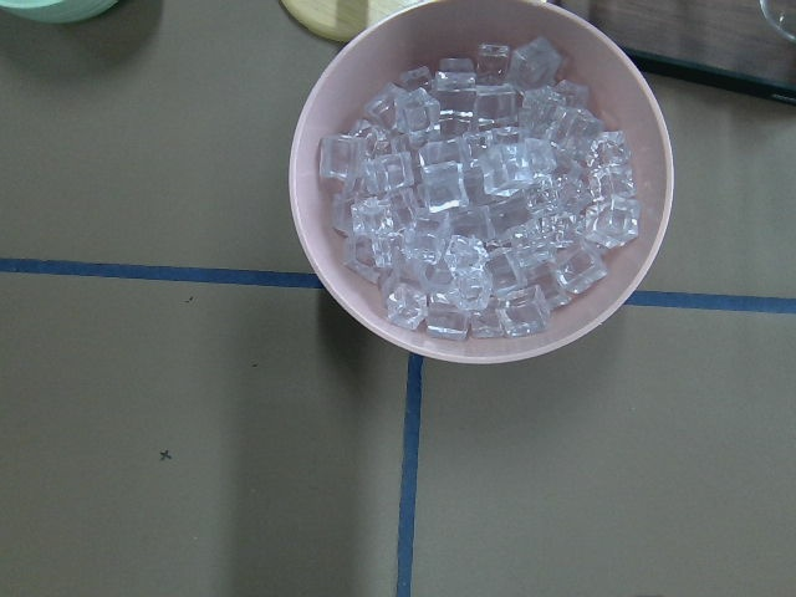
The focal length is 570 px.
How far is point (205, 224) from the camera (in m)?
0.408
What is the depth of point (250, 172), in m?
0.411
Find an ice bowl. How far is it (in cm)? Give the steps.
Pixel: (429, 31)
Edge pixels: (289, 181), (672, 181)
Apparent size = 672 - 289 = 383 px
Physical size ≈ 20.4 cm
Distance from the camera = focal length * physical size / apparent size = 570 * 20.4 / 383 = 30.4 cm
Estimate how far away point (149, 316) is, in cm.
40.3
